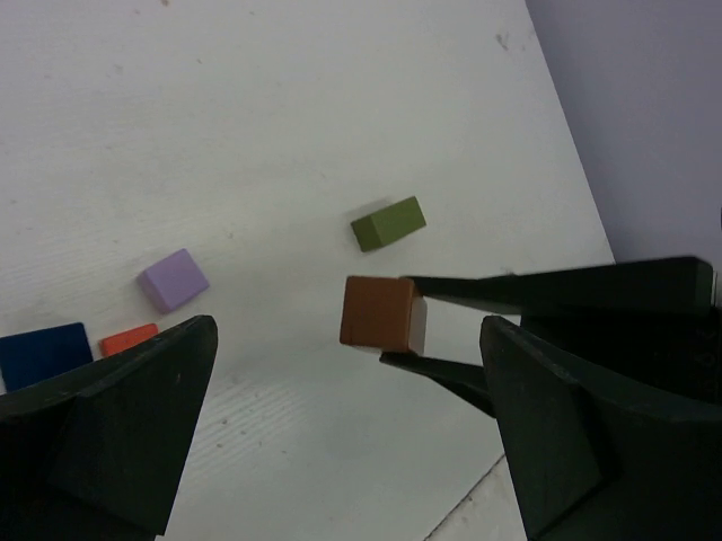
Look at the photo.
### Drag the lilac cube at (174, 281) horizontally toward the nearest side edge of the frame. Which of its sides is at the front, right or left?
Left

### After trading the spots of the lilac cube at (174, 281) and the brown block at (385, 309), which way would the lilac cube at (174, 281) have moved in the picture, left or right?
Right

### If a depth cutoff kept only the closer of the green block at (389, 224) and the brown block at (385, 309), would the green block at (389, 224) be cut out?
Yes

